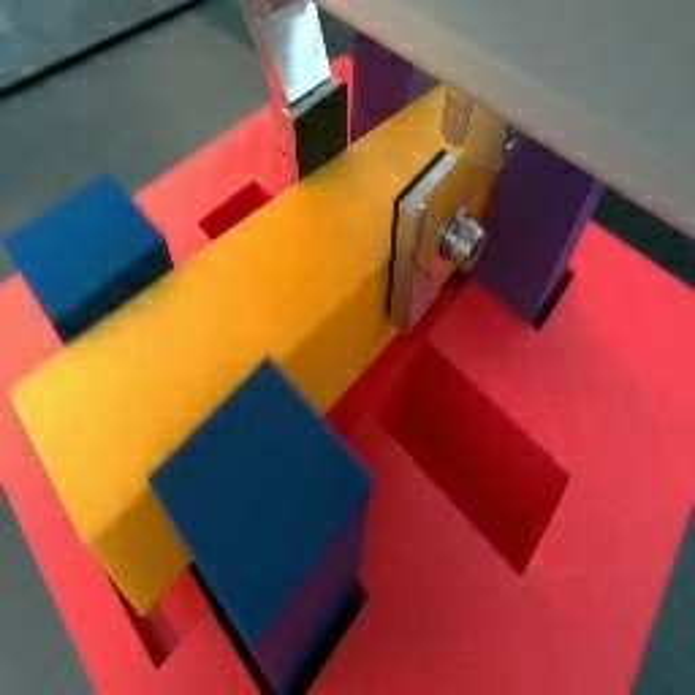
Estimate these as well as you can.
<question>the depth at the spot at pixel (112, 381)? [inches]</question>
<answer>4 inches</answer>
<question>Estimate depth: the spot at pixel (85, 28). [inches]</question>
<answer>14 inches</answer>
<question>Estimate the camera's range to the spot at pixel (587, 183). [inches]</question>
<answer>5 inches</answer>
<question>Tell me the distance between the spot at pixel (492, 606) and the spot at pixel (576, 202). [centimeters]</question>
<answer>10 centimeters</answer>
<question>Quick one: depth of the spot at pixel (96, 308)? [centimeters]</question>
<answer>10 centimeters</answer>
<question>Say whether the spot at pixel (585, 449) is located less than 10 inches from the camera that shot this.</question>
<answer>yes</answer>
